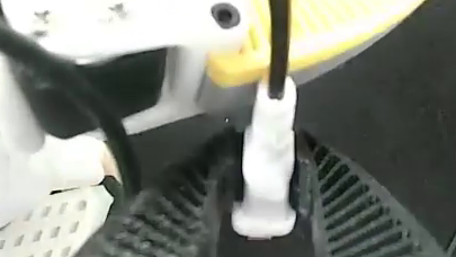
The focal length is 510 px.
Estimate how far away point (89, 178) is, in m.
0.242
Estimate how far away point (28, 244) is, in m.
0.239
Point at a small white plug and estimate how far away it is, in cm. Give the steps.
Position in the image: (264, 175)
Opposite edges: (243, 158), (294, 159)
Span in the image = √((294 − 243)² + (159 − 158)²) = 51 px
Real span ≈ 1.2 cm
Distance = focal length × real span ÷ span in the image = 510 × 1.2 ÷ 51 = 12.0 cm
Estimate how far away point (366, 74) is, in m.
0.243
